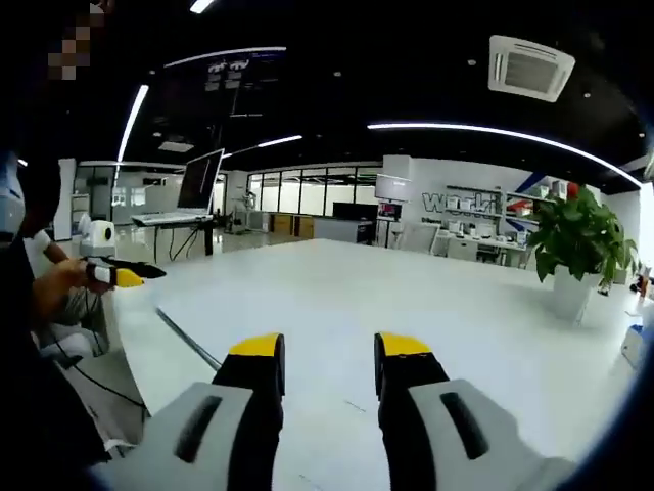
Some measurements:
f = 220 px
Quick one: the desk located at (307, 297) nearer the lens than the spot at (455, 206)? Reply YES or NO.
YES.

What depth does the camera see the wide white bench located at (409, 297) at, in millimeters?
477 mm.

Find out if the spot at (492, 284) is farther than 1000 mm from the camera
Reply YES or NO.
NO.

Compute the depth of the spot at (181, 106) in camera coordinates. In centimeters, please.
59.0 cm.

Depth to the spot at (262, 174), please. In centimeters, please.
554.6 cm.

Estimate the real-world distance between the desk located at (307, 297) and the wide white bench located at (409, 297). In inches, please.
9.5 in.

